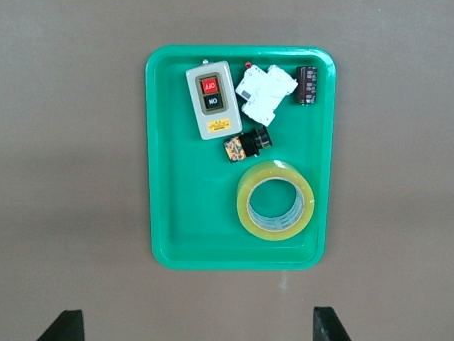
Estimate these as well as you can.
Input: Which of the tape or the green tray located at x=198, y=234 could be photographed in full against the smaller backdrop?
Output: The tape.
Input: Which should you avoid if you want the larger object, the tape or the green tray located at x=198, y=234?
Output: The tape.
